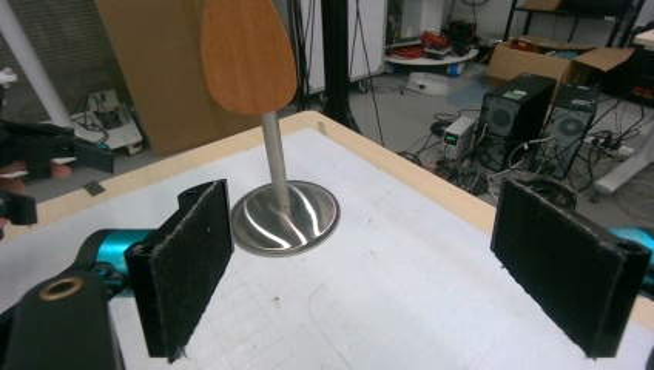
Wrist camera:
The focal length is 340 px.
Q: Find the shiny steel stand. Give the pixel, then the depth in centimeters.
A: <284, 213>, 43.7 centimetres
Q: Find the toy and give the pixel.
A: not in this picture
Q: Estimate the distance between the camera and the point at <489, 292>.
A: 33.8 centimetres
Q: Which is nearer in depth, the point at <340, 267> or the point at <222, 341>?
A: the point at <222, 341>
